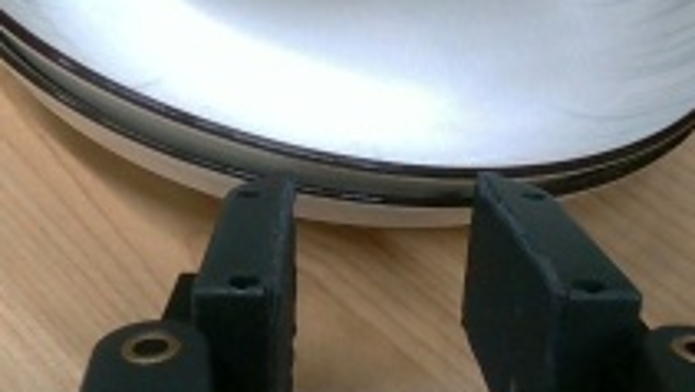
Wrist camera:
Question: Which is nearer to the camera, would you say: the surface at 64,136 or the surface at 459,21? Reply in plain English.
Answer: The surface at 64,136, by the look of it.

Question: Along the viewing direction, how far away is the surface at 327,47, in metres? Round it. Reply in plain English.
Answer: About 0.16 metres from the camera.

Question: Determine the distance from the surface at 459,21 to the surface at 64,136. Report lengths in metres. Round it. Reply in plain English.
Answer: ~0.10 metres

